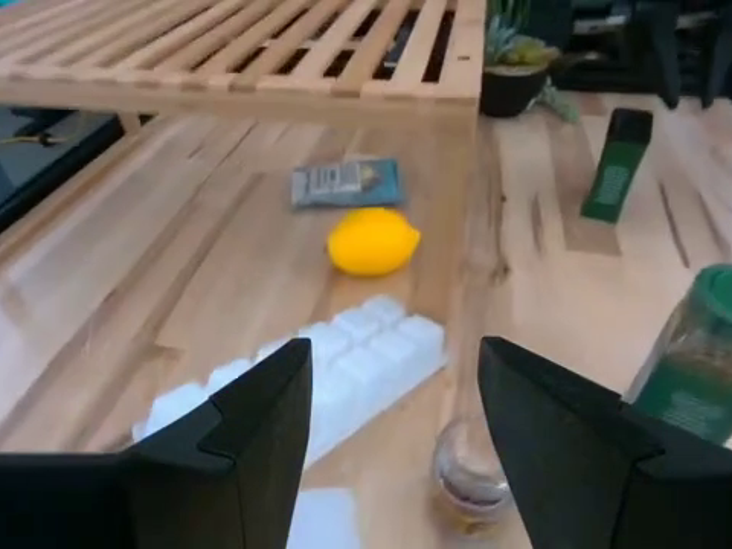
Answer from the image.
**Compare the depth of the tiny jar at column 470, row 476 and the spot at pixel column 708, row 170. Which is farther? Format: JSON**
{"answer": "spot at pixel column 708, row 170"}

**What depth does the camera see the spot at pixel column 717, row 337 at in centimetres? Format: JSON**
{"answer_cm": 20.1}

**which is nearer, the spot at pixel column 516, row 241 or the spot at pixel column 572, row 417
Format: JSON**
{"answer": "spot at pixel column 572, row 417"}

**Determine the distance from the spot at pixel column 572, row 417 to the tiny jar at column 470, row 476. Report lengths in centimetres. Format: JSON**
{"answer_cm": 15.1}

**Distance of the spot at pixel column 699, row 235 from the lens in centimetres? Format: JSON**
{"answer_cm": 43.5}

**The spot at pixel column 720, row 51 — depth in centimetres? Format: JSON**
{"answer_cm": 38.2}

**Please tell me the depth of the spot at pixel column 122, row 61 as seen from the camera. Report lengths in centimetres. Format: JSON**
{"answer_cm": 28.4}

